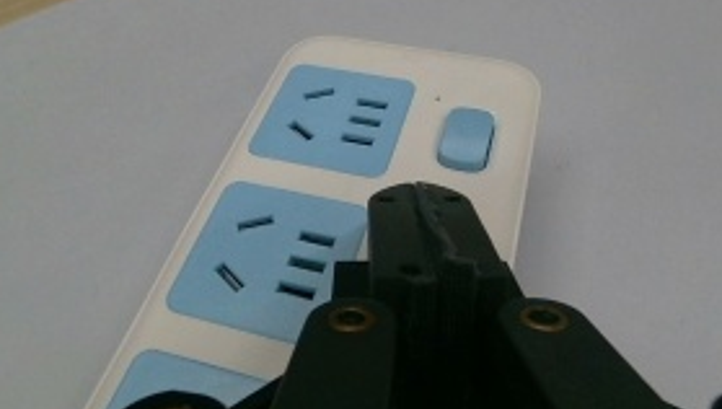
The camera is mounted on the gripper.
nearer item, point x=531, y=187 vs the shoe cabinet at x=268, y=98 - shoe cabinet not visible
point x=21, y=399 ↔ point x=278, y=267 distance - 7 cm
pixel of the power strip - x=500, y=115
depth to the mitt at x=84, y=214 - no mitt in this image
